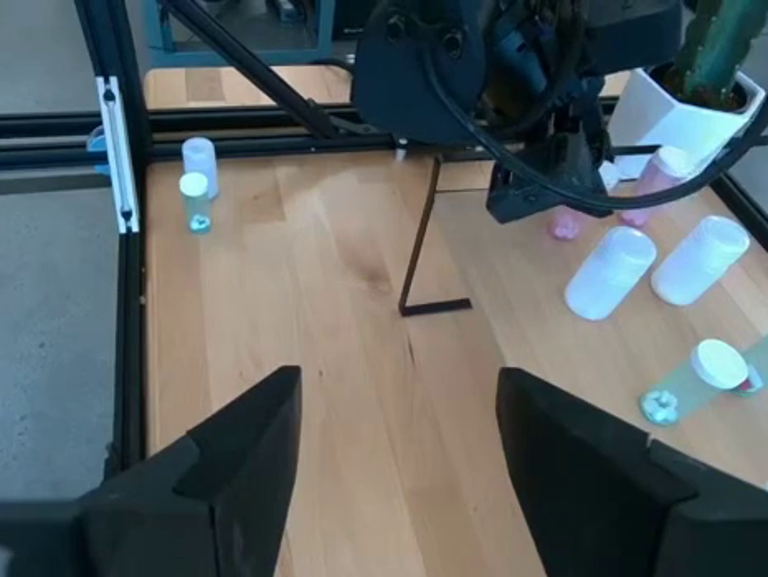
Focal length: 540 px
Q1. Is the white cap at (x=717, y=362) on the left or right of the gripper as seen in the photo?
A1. right

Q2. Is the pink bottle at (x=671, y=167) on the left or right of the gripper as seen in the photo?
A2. right

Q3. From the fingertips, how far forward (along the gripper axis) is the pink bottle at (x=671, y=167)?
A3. about 29.3 cm

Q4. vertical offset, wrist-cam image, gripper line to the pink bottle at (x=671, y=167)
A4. up by 0.9 cm

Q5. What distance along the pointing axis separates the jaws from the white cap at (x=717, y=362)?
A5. about 15.4 cm

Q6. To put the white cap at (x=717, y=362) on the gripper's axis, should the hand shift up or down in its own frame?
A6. down

